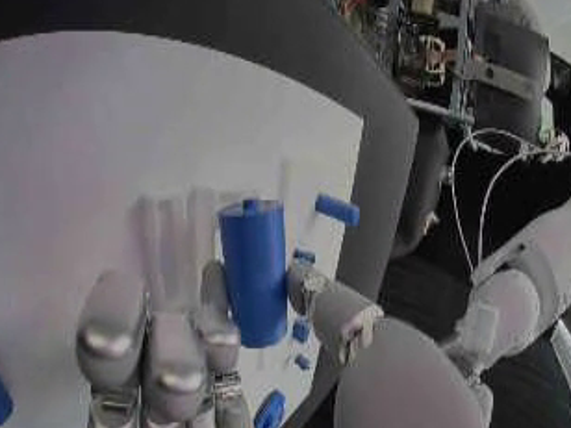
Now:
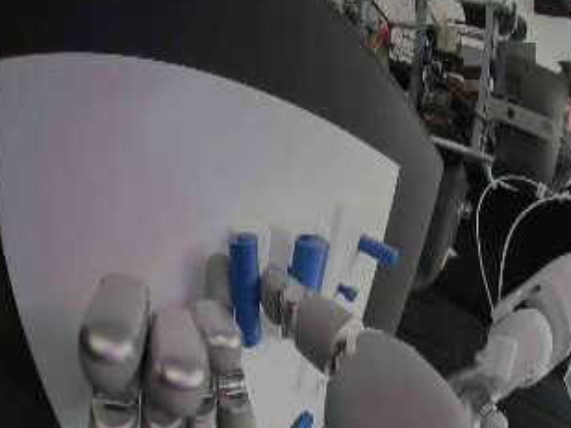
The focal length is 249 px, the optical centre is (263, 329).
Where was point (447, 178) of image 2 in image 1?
[425, 141]
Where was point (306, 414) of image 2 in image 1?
[277, 392]
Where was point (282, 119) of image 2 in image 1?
[201, 69]
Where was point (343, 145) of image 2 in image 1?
[287, 94]
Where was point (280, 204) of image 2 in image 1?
[208, 165]
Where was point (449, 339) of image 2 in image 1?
[434, 304]
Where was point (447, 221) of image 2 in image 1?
[428, 185]
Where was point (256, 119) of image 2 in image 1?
[166, 73]
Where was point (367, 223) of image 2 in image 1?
[324, 181]
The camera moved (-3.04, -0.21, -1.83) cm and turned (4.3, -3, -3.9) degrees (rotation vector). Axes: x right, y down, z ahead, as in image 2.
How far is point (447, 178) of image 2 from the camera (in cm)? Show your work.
Match in image 1: (425, 141)
Lens distortion: too large to triangulate
Depth ~ 102.2 cm
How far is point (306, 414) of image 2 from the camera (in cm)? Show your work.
Match in image 1: (277, 392)
Lens distortion: too large to triangulate
Depth ~ 33.3 cm
